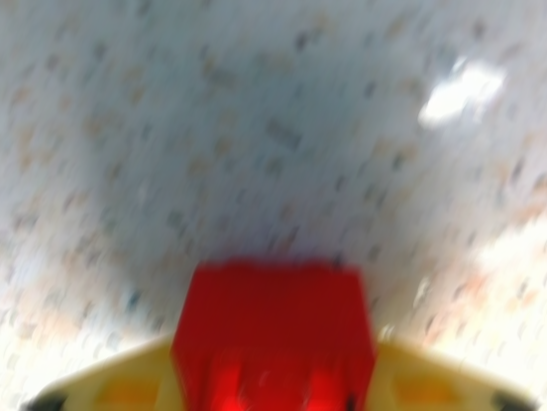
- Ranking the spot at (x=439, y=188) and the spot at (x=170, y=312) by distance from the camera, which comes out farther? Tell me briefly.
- Probably the spot at (x=170, y=312).
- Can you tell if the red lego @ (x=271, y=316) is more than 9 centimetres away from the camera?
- No.
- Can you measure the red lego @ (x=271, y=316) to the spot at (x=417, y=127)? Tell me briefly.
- That's roughly 4.0 centimetres.
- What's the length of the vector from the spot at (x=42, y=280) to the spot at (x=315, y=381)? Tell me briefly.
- Close to 6.5 centimetres.
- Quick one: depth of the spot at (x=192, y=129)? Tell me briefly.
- The depth is 6.5 centimetres.
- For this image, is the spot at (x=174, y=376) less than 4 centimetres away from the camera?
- No.
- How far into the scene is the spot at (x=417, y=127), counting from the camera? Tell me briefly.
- Close to 6.3 centimetres.
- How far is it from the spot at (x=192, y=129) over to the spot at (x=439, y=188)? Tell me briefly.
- Straight line: 4.4 centimetres.
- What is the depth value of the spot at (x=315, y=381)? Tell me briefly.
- About 7.1 centimetres.
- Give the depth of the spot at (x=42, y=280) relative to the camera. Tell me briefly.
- It's roughly 8.8 centimetres from the lens.
